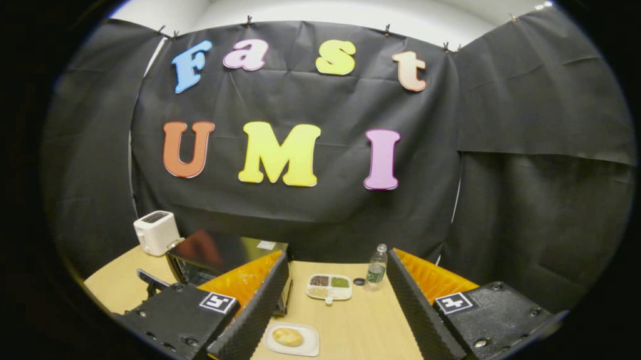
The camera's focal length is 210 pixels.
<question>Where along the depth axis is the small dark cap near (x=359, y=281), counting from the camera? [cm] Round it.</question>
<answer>67 cm</answer>
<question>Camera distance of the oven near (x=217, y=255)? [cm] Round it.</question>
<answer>48 cm</answer>
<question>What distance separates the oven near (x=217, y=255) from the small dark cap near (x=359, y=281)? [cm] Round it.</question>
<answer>52 cm</answer>
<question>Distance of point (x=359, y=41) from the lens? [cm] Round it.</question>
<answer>83 cm</answer>
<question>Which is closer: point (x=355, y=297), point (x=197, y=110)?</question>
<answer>Point (x=355, y=297)</answer>
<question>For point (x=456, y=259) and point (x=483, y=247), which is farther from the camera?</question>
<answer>Point (x=456, y=259)</answer>
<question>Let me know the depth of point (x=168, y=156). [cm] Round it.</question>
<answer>76 cm</answer>
